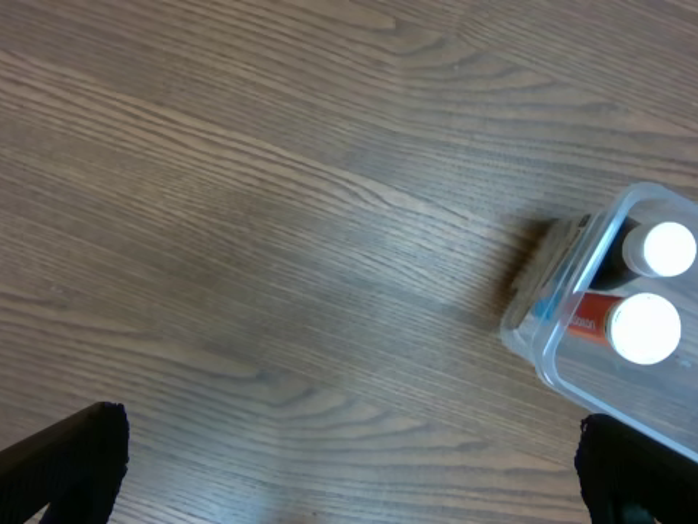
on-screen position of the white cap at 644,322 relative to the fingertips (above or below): above
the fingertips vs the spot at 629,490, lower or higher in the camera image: higher
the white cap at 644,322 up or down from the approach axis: down
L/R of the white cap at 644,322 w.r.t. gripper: right
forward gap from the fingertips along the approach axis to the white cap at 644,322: 119 millimeters
